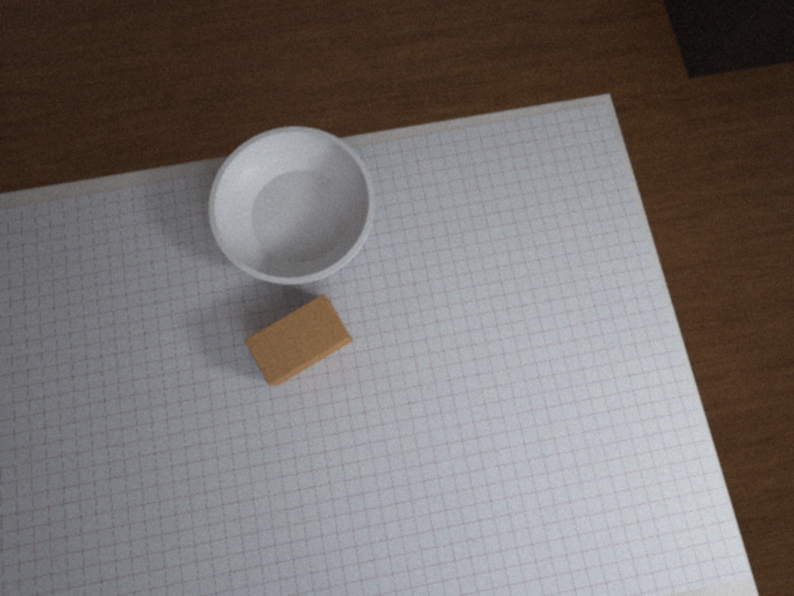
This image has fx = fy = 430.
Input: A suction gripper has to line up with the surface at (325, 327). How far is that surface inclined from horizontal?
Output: 0°
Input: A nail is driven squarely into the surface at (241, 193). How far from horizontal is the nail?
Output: 45°
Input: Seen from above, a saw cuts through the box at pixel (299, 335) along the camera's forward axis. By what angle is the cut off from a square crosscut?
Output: 31°
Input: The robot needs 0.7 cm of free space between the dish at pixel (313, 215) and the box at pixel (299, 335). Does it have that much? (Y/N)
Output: Y
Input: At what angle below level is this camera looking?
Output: 80°
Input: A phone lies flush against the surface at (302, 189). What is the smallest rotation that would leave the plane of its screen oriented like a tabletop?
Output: 0°
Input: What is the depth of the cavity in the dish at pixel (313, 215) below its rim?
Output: 3.0 cm
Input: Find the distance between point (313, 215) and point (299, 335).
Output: 11.7 cm
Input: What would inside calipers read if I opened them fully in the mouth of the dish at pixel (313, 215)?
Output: 13.2 cm
